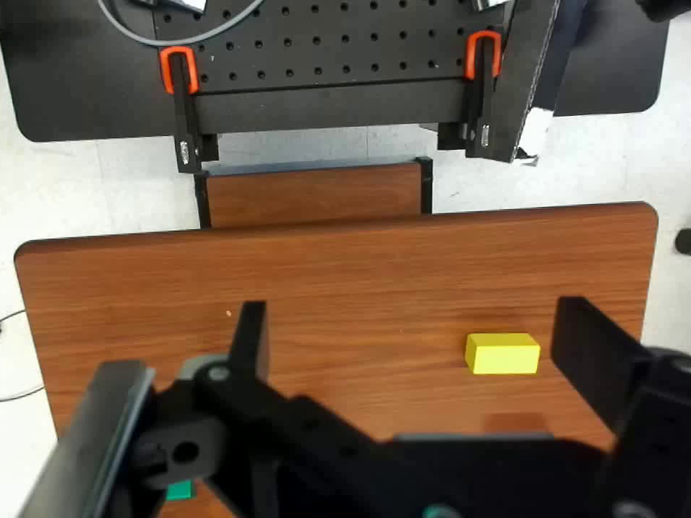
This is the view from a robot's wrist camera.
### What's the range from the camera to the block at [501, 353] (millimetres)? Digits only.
499

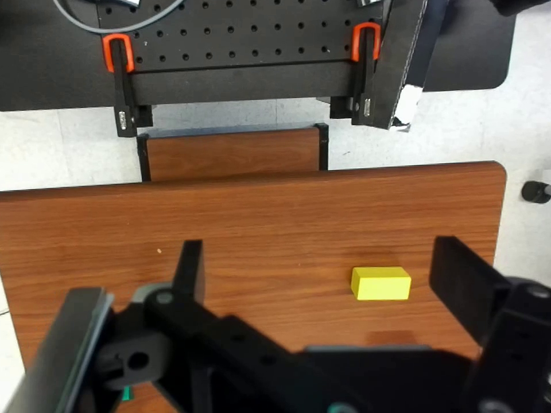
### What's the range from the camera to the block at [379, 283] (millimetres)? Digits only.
492

